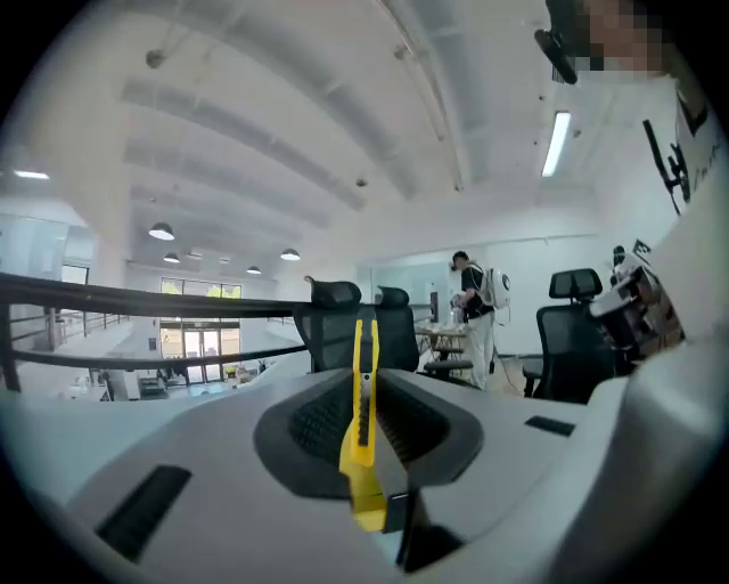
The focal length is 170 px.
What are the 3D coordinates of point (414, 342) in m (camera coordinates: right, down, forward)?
(0.396, 0.436, 1.335)

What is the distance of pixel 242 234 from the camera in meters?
4.452

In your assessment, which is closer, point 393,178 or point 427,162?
point 427,162

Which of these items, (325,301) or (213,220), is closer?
(325,301)

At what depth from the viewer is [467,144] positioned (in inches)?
83.63

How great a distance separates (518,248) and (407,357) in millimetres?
3453

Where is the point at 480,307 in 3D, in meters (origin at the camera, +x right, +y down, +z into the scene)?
(1.307, 0.208, 1.744)

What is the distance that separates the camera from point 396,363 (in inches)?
43.16

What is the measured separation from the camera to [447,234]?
3.593 metres

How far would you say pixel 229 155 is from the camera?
87.52 inches

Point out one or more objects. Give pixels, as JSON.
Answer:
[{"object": "person", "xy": [468, 300]}, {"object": "yellow utility knife", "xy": [363, 439]}]

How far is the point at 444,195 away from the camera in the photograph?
3616 mm

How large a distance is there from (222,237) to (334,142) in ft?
14.350

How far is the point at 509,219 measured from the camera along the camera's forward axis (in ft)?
9.177

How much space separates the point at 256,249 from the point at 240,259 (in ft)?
2.720

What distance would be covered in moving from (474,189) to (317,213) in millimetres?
4056

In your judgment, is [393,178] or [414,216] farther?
[414,216]

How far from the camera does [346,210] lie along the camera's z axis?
4608 millimetres
